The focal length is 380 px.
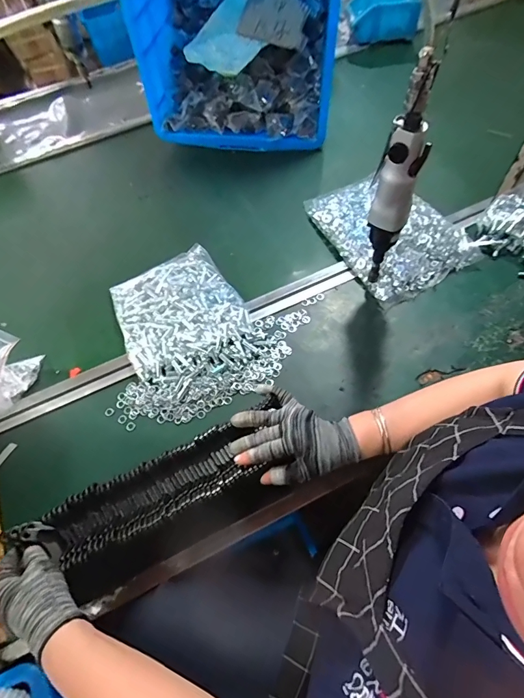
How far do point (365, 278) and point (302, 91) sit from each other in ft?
1.530

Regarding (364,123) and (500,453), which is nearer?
(500,453)

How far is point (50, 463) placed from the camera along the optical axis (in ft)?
1.816

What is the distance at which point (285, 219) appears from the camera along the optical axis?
75.6cm

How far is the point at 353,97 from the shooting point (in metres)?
0.887

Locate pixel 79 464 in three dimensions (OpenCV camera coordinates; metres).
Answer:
(-0.265, 0.168, 0.550)

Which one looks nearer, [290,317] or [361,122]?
[290,317]

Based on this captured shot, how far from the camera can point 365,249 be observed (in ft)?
2.118

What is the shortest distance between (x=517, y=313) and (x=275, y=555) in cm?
53.2

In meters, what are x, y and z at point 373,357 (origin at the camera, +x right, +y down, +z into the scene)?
(0.175, 0.013, 0.596)

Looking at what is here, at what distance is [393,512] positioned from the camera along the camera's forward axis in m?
0.297

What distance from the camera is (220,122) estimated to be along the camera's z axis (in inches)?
32.54

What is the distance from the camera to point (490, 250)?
0.671 m

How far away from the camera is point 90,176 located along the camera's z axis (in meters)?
0.856

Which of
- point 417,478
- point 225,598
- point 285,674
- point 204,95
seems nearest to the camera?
point 417,478

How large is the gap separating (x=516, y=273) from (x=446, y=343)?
0.626 feet

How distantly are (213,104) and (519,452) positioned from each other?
0.859 m

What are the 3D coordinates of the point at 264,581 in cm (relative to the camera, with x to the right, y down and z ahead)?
(0.3, 30.8, 50.0)

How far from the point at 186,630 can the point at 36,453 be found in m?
0.323

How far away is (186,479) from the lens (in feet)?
1.595

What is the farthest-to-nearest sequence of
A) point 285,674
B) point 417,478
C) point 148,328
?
point 148,328 > point 285,674 > point 417,478

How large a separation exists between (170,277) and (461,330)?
1.617 ft

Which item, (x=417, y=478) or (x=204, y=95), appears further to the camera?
(x=204, y=95)
